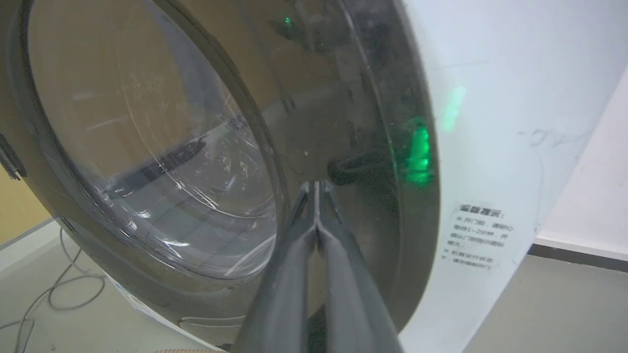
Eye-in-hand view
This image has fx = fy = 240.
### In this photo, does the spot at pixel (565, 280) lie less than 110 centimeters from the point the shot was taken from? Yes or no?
Yes

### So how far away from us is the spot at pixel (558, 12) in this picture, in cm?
8.4 centimeters

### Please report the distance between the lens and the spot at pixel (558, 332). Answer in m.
0.506 meters

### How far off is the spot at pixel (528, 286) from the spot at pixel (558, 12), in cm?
79.1 centimeters

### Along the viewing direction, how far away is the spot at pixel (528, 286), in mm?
607 millimeters

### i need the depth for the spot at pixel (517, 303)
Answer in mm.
572 millimeters

